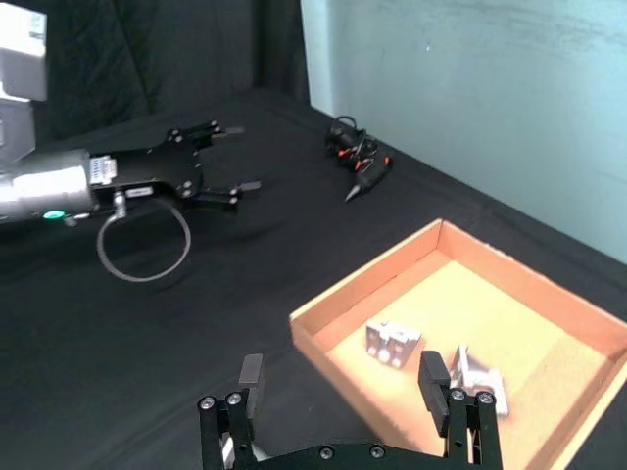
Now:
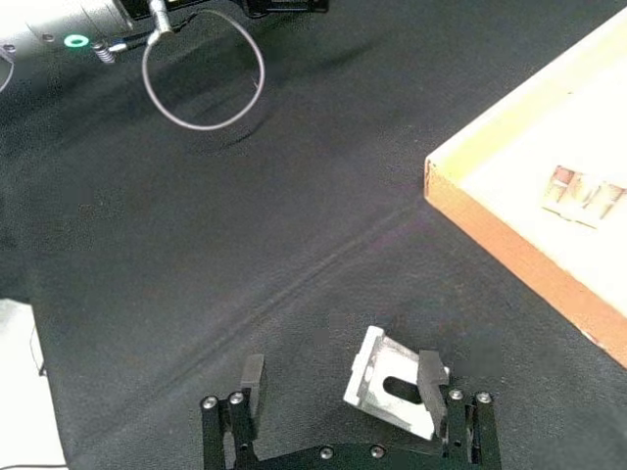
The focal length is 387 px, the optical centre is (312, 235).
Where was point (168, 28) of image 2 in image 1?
[124, 214]
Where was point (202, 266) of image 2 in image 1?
[117, 389]
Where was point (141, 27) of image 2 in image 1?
[104, 210]
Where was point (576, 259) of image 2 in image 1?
[387, 390]
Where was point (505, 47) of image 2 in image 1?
[359, 241]
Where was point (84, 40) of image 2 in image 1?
[59, 215]
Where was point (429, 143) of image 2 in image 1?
[302, 303]
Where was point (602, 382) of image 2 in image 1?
out of view
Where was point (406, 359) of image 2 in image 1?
hidden
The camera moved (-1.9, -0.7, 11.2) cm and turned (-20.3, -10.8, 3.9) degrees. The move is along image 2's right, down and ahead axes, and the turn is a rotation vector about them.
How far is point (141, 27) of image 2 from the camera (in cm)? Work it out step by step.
Same point in image 1: (104, 210)
Lens distortion: small
Without the rotation = (104, 210) rotated by (20.3, 10.8, -3.9) degrees = (172, 83)
Disparity in y = 83 - 27 = 56 px
Pixels from centre = 83 - 235 = -152 px
Depth = (focal length · move down - pixels from centre · move ahead) / disparity = (387 · (-0.7) - (-152) · 11.2) / 56 = (-270.9 - (-1702.4)) / 56 = 1431.5 / 56 = 25.6 cm
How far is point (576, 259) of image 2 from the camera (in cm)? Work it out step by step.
Same point in image 1: (387, 390)
Lens distortion: small
Without the rotation = (387, 390) rotated by (20.3, 10.8, -3.9) degrees = (464, 242)
Disparity in x = 464 - 576 = -112 px
Pixels from centre = 464 - 312 = 152 px
Depth = (focal length · move right - pixels from centre · move ahead) / disparity = (387 · (-1.9) - 152 · 11.2) / (-112) = (-735.3 - 1702.4) / (-112) = -2437.7 / (-112) = 21.8 cm
